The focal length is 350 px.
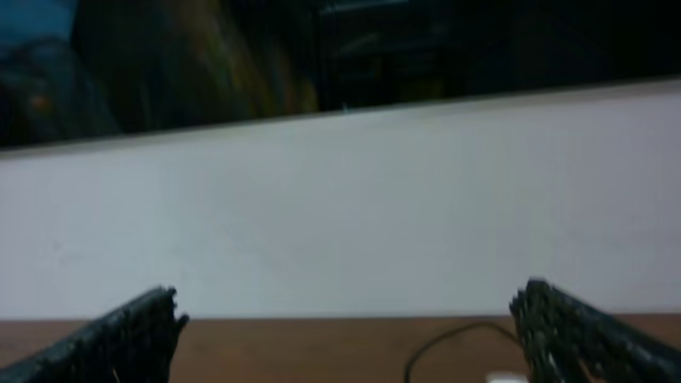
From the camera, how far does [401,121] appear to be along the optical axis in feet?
1.960

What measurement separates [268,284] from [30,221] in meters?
0.538

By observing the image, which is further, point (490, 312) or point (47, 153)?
point (47, 153)

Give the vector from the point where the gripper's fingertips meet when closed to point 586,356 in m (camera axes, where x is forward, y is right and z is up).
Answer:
(-0.025, 0.051, 0.001)

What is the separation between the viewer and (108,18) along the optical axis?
65.2 cm

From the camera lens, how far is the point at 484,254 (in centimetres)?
60.8

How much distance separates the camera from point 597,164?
1.841ft

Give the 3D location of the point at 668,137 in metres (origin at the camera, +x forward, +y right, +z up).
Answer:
(0.540, 0.523, 0.082)

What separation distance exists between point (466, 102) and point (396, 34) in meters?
0.169

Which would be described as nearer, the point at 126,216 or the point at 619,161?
the point at 619,161

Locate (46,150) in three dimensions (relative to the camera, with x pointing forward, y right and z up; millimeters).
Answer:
(707, -602, 81)

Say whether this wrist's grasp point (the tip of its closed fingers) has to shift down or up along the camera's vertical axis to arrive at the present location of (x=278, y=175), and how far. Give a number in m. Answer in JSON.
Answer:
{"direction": "up", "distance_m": 0.062}

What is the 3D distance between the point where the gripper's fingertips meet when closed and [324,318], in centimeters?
59.6

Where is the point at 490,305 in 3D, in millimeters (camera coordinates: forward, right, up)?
(619, 275, -209)

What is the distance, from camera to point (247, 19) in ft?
2.037

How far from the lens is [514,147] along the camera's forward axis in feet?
1.893

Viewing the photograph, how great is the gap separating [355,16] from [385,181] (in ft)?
0.962

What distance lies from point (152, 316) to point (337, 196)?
547mm

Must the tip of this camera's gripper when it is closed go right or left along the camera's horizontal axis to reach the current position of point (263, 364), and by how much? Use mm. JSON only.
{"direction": "left", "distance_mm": 114}

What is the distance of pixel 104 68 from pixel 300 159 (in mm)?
431

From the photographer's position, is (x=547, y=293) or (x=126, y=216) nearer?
(x=547, y=293)

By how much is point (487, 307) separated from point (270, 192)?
44.8 centimetres

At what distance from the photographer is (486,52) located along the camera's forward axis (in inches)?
23.10

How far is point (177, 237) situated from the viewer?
2.243 ft

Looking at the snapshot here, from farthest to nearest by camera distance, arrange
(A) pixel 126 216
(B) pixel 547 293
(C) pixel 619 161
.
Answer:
(A) pixel 126 216, (C) pixel 619 161, (B) pixel 547 293

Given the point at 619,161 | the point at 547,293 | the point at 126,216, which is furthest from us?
the point at 126,216

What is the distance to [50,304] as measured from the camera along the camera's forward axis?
2.468ft
